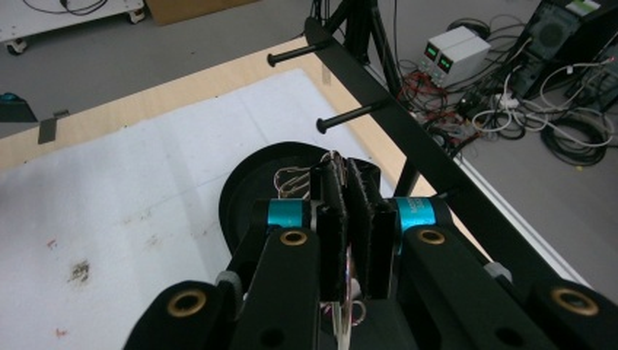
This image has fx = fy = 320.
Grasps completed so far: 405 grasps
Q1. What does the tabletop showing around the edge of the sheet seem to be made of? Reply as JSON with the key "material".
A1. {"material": "wood"}

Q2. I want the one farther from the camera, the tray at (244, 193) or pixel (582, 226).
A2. The farther one is pixel (582, 226).

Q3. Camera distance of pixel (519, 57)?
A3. The depth is 130.9cm.

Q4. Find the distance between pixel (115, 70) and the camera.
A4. 147.0cm, roughly.

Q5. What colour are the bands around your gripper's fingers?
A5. The bands are teal.

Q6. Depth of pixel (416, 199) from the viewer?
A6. Approximately 8.6cm.

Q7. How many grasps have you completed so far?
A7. 405 grasps

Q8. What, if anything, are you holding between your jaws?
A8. Something thin and pale

